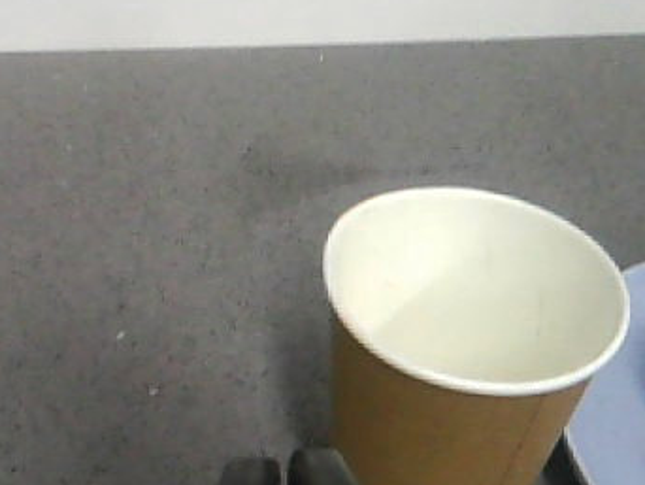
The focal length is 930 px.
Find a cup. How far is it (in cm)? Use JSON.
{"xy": [479, 310], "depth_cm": 31.8}
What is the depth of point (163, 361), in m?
0.416
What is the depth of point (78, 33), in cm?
61.9
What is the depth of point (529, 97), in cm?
61.5
